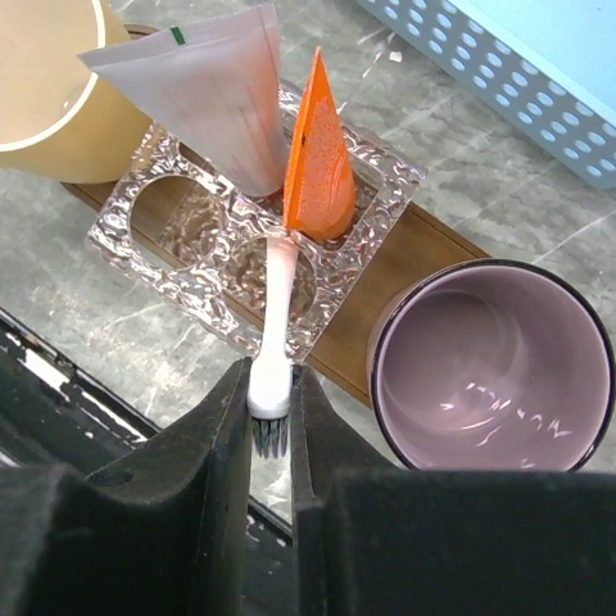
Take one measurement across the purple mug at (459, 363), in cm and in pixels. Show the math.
True size ≈ 8.9 cm
Edge pixels: (367, 362), (613, 366)
Size in pixels = √((613 − 367)² + (366 − 362)²) = 246 px
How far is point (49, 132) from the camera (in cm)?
19.7
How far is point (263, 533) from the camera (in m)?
0.328
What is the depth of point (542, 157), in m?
0.310
